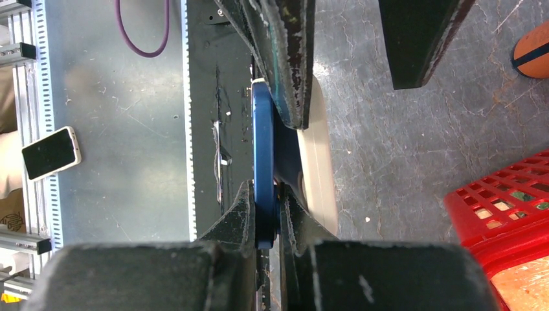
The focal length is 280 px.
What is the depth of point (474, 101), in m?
0.341
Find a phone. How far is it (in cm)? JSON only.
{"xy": [52, 153], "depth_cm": 58.7}
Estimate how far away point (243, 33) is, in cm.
9.1
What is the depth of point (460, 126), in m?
0.348
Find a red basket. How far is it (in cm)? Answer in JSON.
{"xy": [487, 205], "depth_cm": 23.4}
